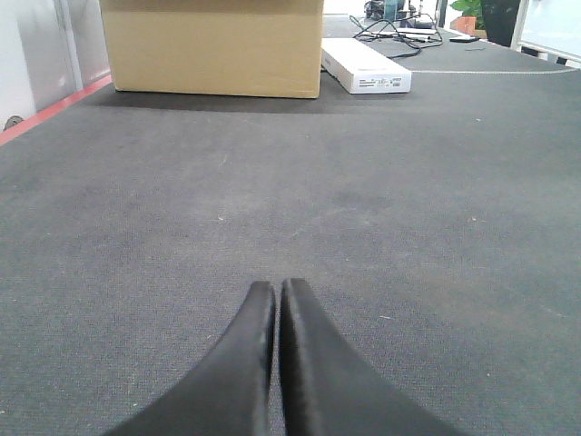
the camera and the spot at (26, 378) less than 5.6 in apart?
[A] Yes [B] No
B
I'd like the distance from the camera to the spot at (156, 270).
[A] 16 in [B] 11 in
A
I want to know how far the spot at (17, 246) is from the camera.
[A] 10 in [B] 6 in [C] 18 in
C
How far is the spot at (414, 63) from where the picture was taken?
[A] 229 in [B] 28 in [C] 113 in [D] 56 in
D
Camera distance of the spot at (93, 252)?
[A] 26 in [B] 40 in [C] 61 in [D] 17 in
D
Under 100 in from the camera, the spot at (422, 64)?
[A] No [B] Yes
B
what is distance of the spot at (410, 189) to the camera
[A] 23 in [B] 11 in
A
